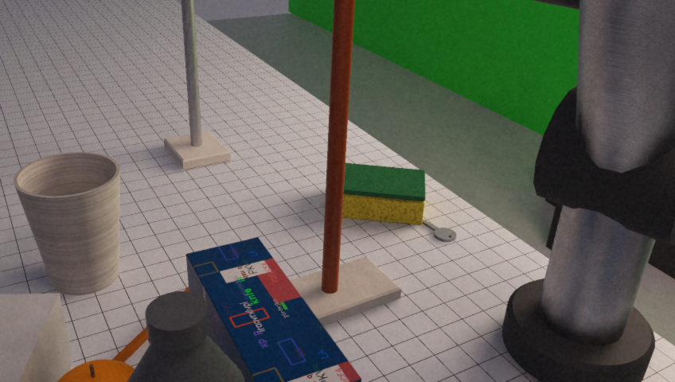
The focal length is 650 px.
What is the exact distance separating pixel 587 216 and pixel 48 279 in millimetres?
494

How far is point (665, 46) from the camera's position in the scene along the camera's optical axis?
0.36 m

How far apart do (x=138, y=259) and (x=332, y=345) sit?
31.5 cm

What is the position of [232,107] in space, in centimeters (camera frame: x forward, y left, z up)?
(103.7, 16.8, 13.5)

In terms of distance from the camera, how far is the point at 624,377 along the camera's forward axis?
0.51 m

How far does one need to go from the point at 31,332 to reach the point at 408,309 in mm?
324

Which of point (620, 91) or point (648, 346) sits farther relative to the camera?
point (648, 346)

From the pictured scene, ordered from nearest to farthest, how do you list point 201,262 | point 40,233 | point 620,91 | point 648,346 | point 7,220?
point 620,91, point 201,262, point 648,346, point 40,233, point 7,220

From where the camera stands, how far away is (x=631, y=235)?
1.563ft

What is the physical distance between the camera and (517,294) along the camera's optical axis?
584 millimetres

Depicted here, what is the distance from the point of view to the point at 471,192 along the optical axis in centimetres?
278.6

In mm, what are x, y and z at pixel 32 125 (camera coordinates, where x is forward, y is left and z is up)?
(939, 444, 96)

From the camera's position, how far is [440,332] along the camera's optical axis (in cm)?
58.6

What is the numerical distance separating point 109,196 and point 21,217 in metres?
0.21

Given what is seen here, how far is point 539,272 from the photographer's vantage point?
26.59 inches

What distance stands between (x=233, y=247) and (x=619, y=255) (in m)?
0.30

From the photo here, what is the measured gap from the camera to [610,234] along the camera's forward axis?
0.48 m

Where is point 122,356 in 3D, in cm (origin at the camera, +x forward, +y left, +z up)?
(52.9, 17.6, -13.6)

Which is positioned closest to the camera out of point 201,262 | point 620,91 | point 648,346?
point 620,91

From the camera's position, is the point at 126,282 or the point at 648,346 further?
the point at 126,282

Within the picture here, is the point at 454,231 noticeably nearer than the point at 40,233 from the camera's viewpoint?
No

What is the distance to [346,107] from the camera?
1.695ft

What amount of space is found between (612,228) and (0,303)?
0.46 metres
